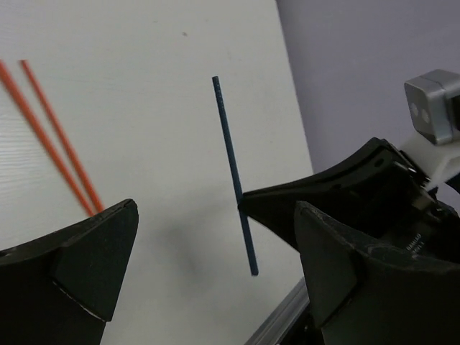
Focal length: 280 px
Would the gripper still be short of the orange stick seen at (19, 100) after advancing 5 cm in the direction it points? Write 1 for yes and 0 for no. 1
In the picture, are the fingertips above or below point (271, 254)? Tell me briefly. In the picture, the fingertips are above point (271, 254).
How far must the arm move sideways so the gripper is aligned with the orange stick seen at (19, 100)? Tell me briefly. 17.3 cm to the left.
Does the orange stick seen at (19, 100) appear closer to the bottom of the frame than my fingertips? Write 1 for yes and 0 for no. 0.
